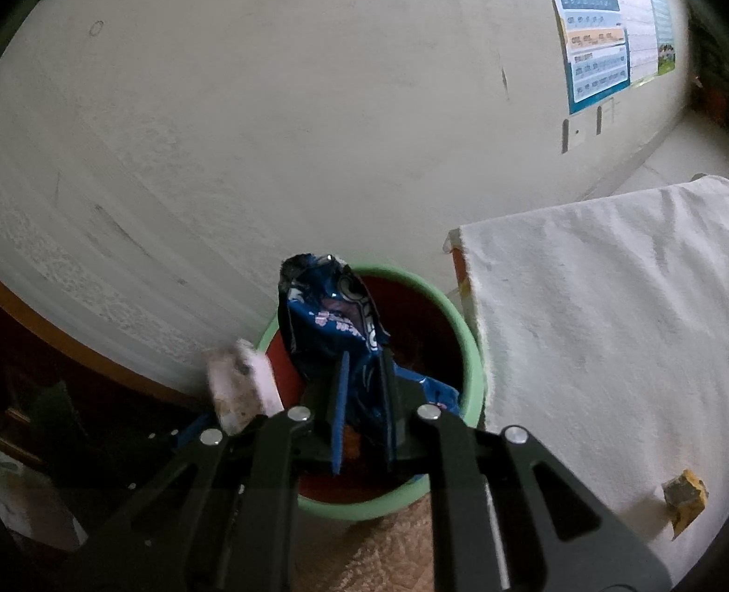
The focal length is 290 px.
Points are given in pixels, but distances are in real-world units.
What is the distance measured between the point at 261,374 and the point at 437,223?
0.404 metres

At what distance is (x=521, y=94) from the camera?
0.344 m

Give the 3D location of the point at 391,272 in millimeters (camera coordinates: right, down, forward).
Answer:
(26, -23, 274)

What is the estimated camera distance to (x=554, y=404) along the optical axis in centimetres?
18.3

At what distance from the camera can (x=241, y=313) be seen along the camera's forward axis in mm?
464

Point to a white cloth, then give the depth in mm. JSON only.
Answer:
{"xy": [598, 319], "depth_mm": 194}

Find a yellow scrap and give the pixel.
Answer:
(684, 499)

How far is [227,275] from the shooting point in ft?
1.310

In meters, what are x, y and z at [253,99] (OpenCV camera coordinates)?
(-0.124, -0.217, 0.247)

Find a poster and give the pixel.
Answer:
[598,54]

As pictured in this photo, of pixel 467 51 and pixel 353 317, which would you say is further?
pixel 467 51

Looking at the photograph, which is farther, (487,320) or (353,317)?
(487,320)

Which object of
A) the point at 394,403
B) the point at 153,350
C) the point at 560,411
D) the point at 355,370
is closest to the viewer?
the point at 394,403

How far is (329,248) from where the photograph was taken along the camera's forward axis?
442mm

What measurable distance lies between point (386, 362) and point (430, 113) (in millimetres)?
371

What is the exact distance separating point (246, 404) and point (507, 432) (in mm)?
172

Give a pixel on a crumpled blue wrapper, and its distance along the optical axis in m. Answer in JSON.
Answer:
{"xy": [328, 319], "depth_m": 0.118}

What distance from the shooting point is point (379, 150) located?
0.354 meters

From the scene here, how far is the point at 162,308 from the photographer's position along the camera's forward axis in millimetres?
386

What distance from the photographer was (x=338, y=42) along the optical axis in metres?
0.229

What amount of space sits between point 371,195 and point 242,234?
0.629 ft
